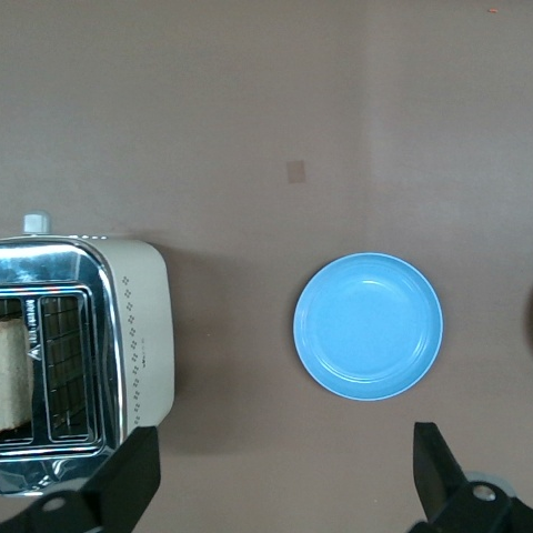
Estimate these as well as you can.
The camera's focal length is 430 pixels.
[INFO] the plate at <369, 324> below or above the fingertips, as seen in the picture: above
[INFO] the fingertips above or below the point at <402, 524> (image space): above
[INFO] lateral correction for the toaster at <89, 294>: left
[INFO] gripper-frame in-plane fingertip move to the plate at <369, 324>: right: 8 centimetres, down: 5 centimetres
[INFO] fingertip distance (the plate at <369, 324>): 43 centimetres
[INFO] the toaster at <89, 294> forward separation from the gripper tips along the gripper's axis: 24 centimetres
